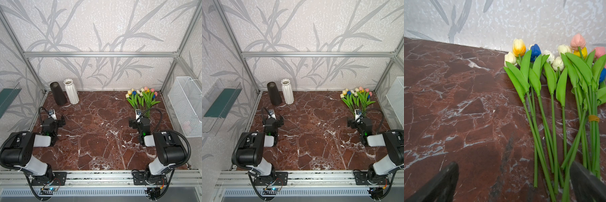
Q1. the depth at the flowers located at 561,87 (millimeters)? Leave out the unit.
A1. 259

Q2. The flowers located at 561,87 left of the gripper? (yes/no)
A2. no

